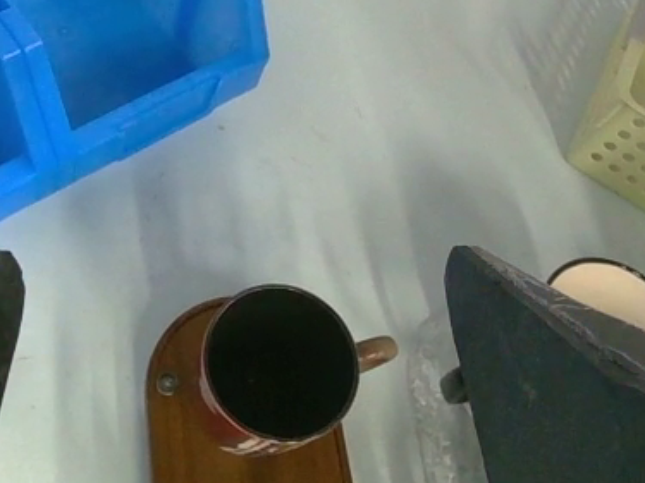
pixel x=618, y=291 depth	41.7 centimeters
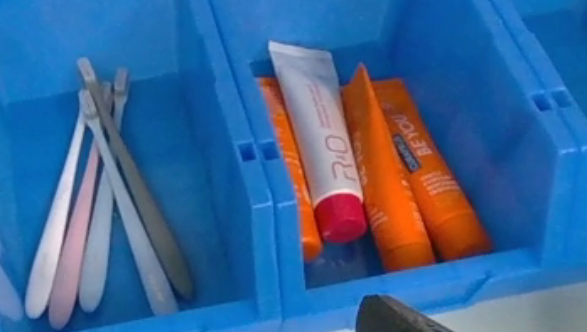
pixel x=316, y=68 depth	53.0 centimeters
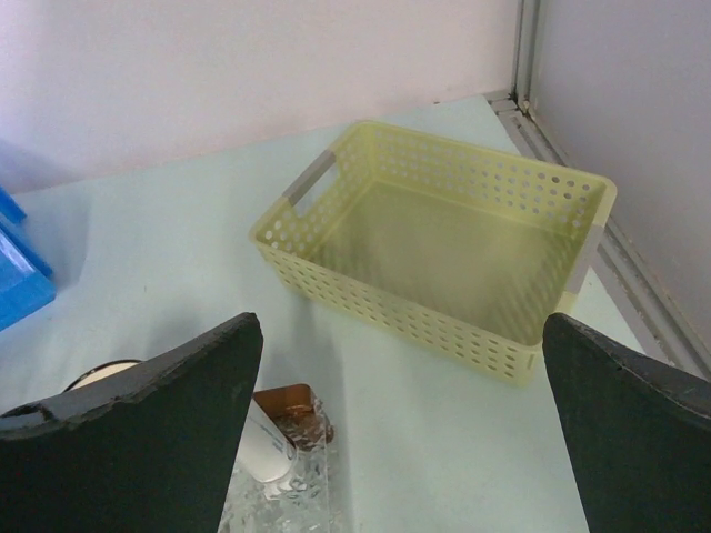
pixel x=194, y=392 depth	10.6 centimeters
